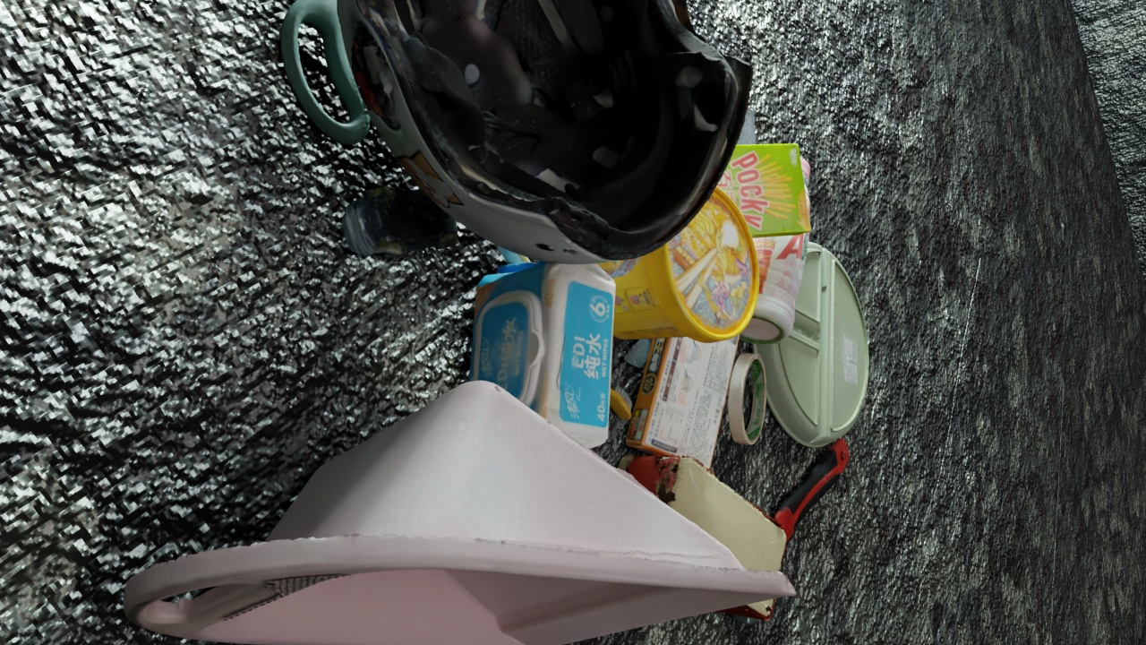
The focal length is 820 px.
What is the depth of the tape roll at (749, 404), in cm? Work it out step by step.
Edges: (746, 352), (746, 445)
Actual size across the line of sight ≈ 8.7 cm
Apparent size = 445 − 352 = 93 px
Distance from the camera = focal length × actual size / apparent size = 820 × 8.7 / 93 = 76.7 cm
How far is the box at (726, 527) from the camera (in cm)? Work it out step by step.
Edges: (645, 455), (767, 619)
Actual size across the line of sight ≈ 16.6 cm
Apparent size = √((767 − 645)² + (619 − 455)²) = 204 px
Distance from the camera = focal length × actual size / apparent size = 820 × 16.6 / 204 = 66.7 cm
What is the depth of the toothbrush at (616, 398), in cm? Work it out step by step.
Edges: (511, 251), (629, 417)
Actual size across the line of sight ≈ 15.6 cm
Apparent size = √((629 − 511)² + (417 − 251)²) = 204 px
Distance from the camera = focal length × actual size / apparent size = 820 × 15.6 / 204 = 62.7 cm
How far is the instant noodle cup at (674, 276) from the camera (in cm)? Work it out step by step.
Edges: (600, 265), (757, 265)
Actual size across the line of sight ≈ 12.2 cm
Apparent size = 757 − 600 = 157 px
Distance from the camera = focal length × actual size / apparent size = 820 × 12.2 / 157 = 63.7 cm
